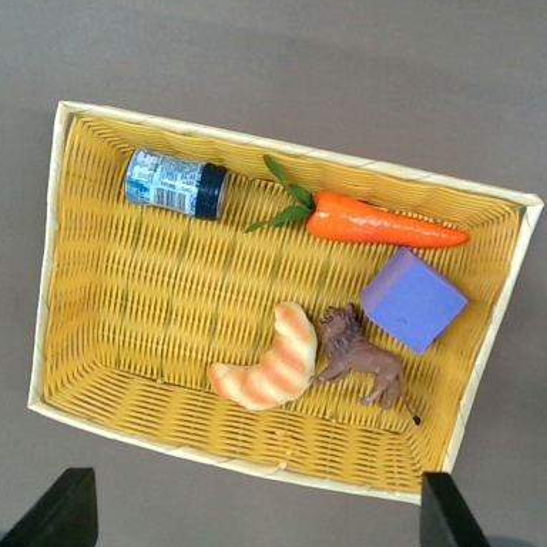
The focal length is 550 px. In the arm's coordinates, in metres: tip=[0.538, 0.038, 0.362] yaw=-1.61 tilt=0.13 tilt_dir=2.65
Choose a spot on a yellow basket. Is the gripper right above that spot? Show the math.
Yellow basket: pixel (53, 267)
Going straight down, the gripper lands at: (307, 257)
Gap right in the picture ≈ -0.214 m
Gap up in the picture ≈ 0.005 m
Picture right, in the arm's axes = (cos(yaw), sin(yaw)) = (cos(-1.61), sin(-1.61)) = (-0.039, -0.999)
Picture up, in the arm's axes = (-sin(yaw), cos(yaw)) = (0.999, -0.039)
Move = gap right × picture right + gap up × picture up = -0.214 × (-0.039, -0.999) + 0.005 × (0.999, -0.039) = (0.013, 0.214) m
Target = tip + move = (0.538, 0.038) + (0.013, 0.214) = (0.551, 0.252) m
Length of the move = √(0.013² + 0.214²) = 0.214 m
Lined up (within 0.02 m)? 0.214 ≥ 0.02, so no
